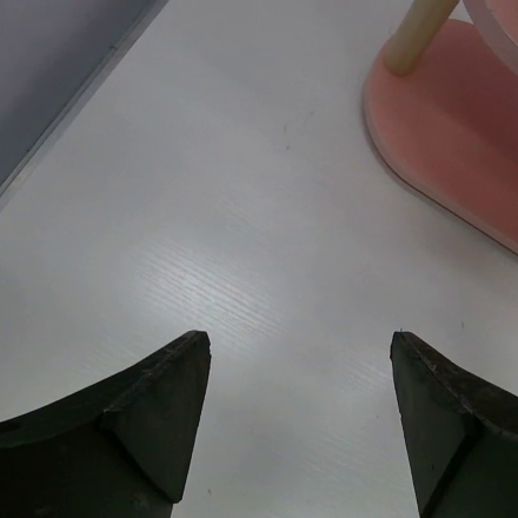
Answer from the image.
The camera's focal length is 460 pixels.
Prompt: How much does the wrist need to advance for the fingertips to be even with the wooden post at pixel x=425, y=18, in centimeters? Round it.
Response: About 31 cm.

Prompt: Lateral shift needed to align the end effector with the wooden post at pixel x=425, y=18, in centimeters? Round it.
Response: 9 cm to the right.

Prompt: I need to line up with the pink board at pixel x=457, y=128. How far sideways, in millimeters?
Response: 138 mm to the right.

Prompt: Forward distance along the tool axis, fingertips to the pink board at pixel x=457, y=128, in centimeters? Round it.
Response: About 30 cm.

